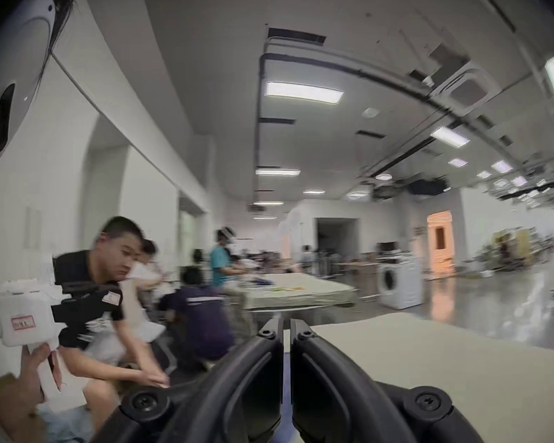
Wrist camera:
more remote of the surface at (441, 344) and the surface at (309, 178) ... surface at (309, 178)
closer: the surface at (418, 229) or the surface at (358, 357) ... surface at (358, 357)
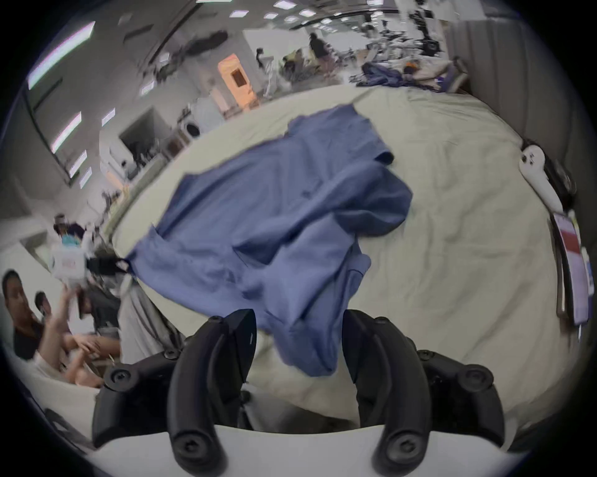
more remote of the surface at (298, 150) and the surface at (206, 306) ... surface at (298, 150)
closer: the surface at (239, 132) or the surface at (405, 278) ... surface at (405, 278)
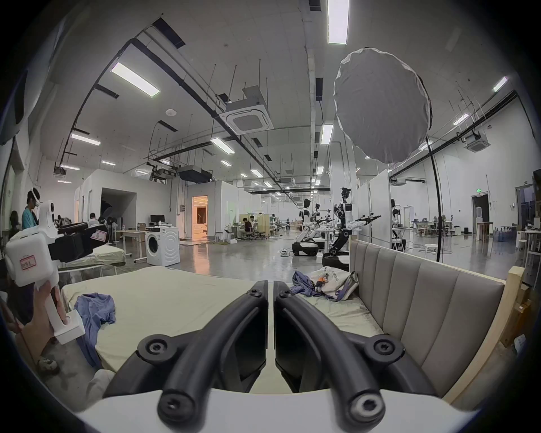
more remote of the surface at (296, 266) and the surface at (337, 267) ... surface at (296, 266)
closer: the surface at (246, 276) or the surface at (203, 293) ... surface at (203, 293)
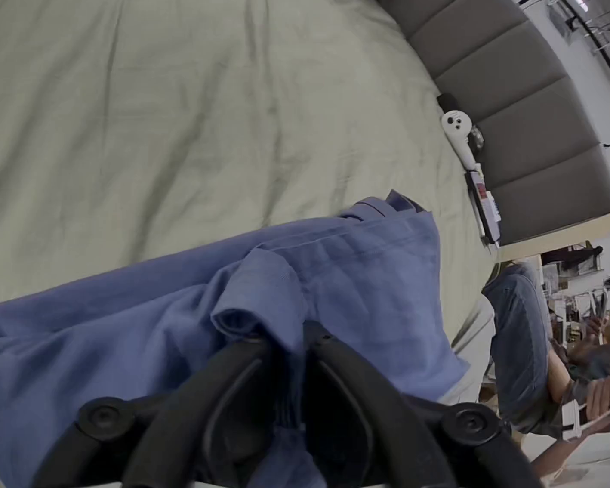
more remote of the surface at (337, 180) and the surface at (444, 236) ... surface at (444, 236)
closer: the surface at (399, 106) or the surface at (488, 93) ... surface at (399, 106)
